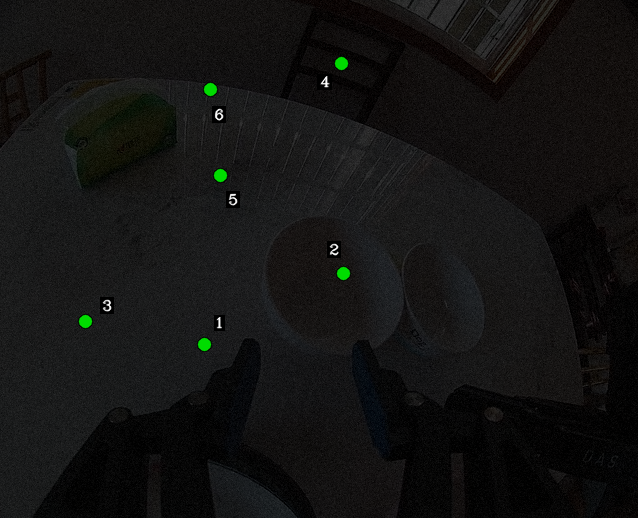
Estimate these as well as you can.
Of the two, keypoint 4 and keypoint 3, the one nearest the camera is keypoint 3.
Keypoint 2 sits 255 millimeters from the camera.
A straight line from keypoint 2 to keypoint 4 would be 908 millimeters long.
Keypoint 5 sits 297 millimeters from the camera.
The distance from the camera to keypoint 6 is 385 millimeters.
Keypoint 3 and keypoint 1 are 113 millimeters apart.
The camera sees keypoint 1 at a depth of 203 millimeters.
